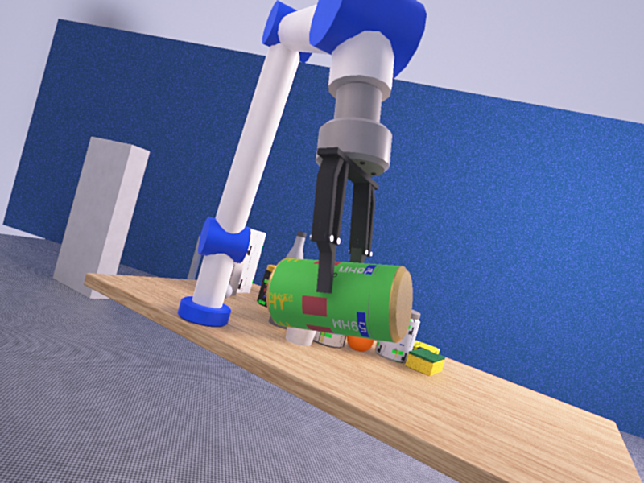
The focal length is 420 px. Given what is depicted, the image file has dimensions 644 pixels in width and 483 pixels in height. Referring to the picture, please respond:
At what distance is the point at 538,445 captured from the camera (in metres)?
0.691

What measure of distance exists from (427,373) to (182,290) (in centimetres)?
64.6

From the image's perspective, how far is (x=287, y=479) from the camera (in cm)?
151.7

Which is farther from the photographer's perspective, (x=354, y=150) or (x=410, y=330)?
(x=410, y=330)

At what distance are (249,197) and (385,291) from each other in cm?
55.7

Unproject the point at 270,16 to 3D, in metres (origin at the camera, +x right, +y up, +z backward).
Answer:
(-0.096, 0.422, -0.795)

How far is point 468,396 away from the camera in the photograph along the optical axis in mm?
863

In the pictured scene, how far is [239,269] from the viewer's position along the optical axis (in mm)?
1218

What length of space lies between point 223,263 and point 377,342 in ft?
1.356

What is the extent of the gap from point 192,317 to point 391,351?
449mm

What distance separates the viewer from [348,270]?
0.368 meters

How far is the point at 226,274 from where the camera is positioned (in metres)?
0.869

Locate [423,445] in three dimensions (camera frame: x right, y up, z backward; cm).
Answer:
(14.0, -28.1, -58.4)

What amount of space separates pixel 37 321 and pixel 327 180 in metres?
2.575

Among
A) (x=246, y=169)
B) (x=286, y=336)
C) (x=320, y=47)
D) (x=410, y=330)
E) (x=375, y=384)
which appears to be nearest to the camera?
(x=320, y=47)

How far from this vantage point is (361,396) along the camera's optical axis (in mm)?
690

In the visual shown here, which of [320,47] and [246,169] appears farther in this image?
[246,169]

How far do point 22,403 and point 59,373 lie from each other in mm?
303

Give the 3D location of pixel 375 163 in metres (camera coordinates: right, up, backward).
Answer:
(0.048, 0.070, -0.383)

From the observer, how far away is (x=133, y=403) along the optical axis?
174.2cm

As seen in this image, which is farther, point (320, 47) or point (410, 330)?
point (410, 330)

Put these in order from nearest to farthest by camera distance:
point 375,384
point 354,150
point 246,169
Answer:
point 354,150 < point 375,384 < point 246,169

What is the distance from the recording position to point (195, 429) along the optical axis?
167.7cm
